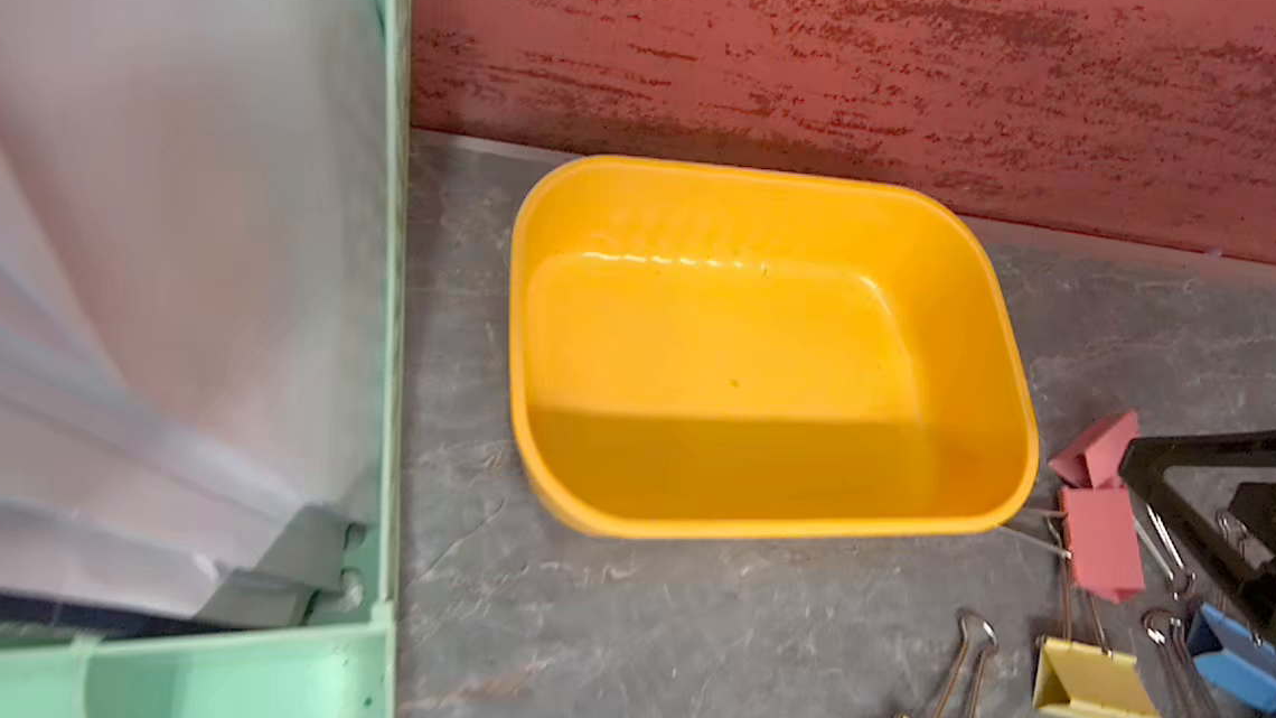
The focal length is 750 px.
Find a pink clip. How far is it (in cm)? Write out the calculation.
Pixel: (1086, 465)
Opposite edges: (1069, 485), (1137, 428)
Span in pixels = √((1137 - 1069)² + (485 - 428)²) = 89 px
Actual span ≈ 4.7 cm
Depth = focal length × actual span / span in pixels = 750 × 4.7 / 89 = 39.6 cm
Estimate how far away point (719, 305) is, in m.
0.408
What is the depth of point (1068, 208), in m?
0.503
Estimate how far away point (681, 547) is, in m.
0.355
